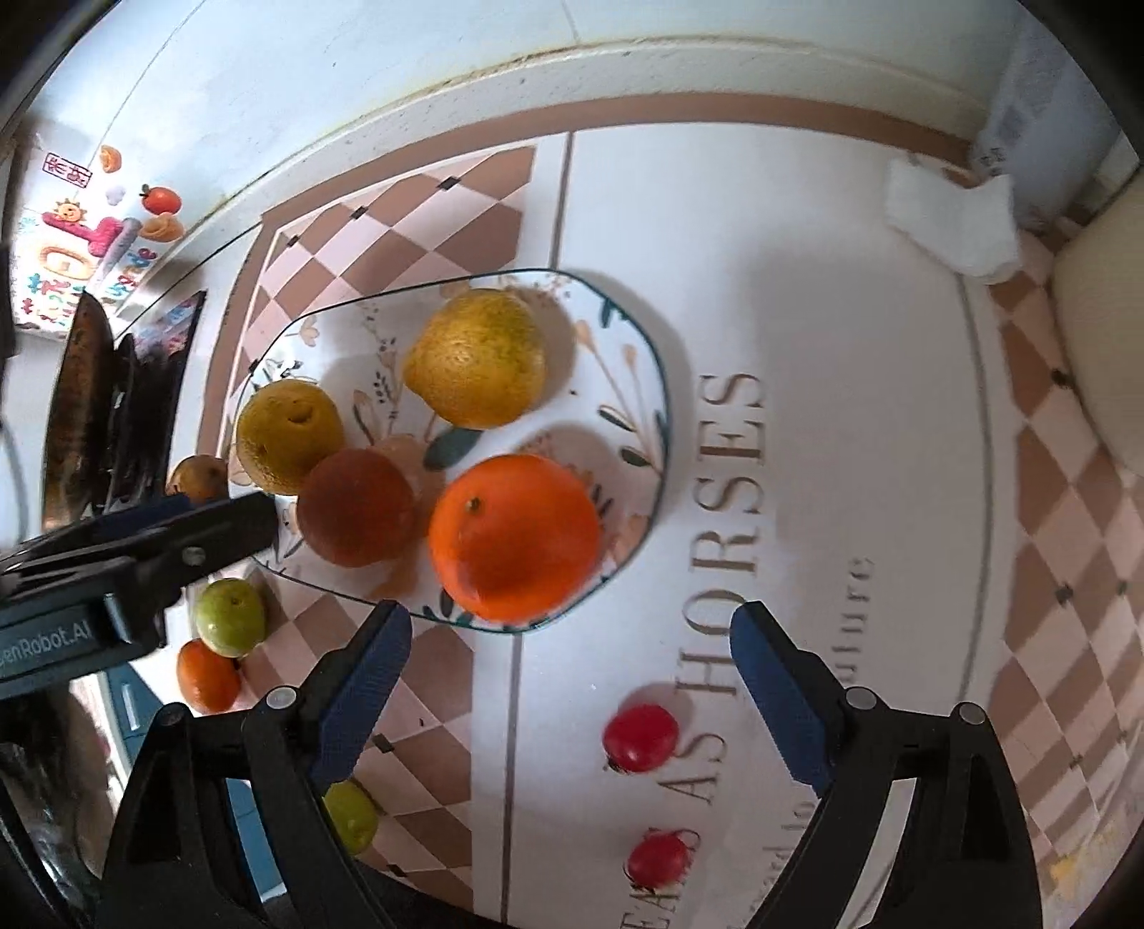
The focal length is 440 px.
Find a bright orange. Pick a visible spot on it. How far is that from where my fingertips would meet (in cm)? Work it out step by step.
Where the fingertips would meet: pixel (572, 606), depth ≈ 12.9 cm
Bright orange: pixel (515, 536), depth ≈ 14.0 cm
Forward = object depth − fingertip depth = 14.0 − 12.9 = 1.1 cm
Right of the fingertips ≈ -1.8 cm
Down from the fingertips ≈ -2.0 cm
Total distance = √(forward² + right² + down²) = √(1.1² + (-1.8)² + (-2.0)²) = 2.9 cm
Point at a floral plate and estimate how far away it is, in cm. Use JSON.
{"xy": [636, 371], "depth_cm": 16.8}
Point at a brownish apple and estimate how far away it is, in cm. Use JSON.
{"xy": [196, 477], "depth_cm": 22.2}
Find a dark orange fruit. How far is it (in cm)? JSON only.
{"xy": [357, 507], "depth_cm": 16.4}
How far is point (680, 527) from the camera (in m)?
0.181
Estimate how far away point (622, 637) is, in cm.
18.3
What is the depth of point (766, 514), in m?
0.171
